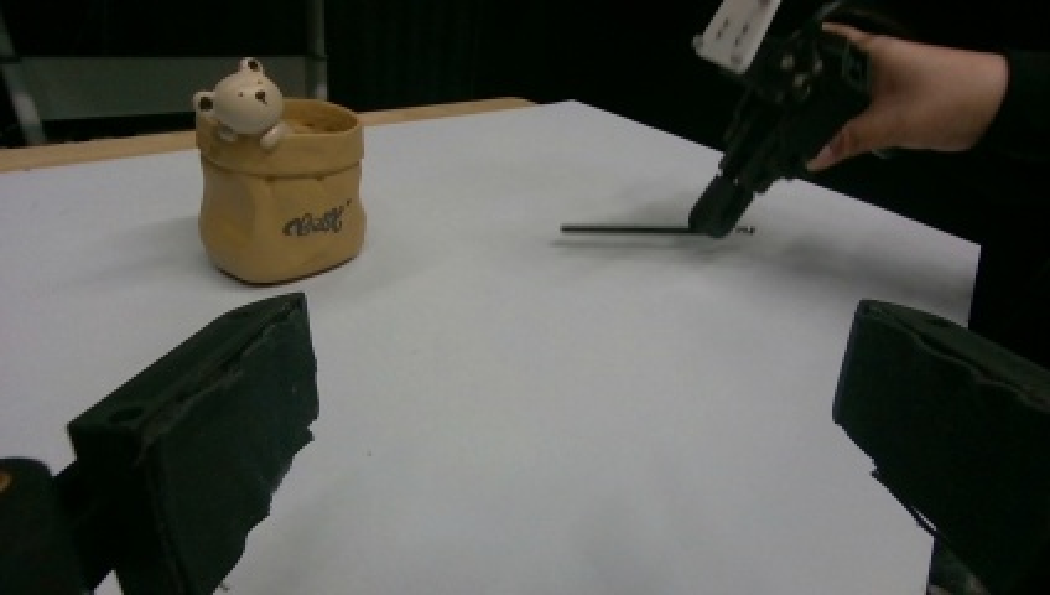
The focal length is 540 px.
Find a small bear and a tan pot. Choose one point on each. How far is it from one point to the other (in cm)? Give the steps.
Small bear: at (241, 105), depth ~ 22.4 cm
Tan pot: at (283, 211), depth ~ 25.8 cm
Offset in the image plane ~ 4.0 cm
Depth offset = 25.8 - 22.4 = 3.4 cm
Distance = sqrt(offset in the image plane**2 + depth offset**2) = sqrt(4.0**2 + 3.4**2) = 5.2 cm
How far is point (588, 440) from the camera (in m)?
0.220
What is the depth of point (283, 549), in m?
0.161
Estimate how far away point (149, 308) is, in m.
0.244
